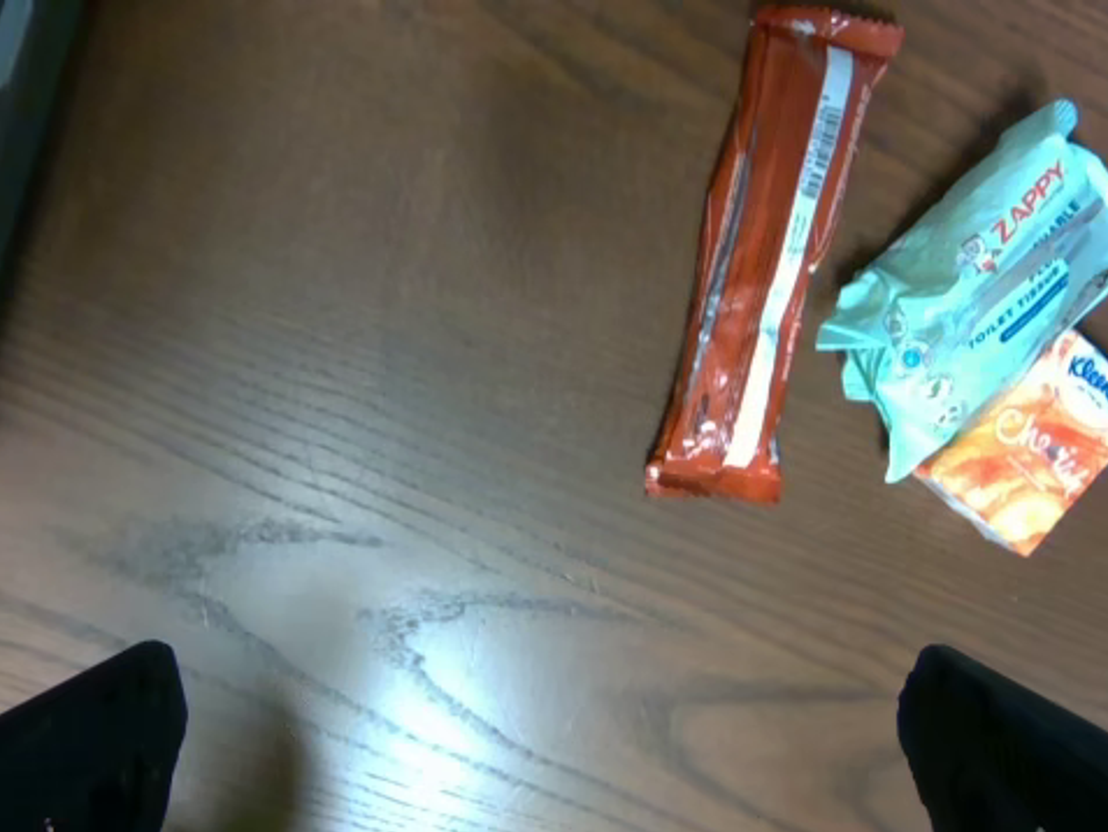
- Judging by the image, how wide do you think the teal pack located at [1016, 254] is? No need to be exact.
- ~6 centimeters
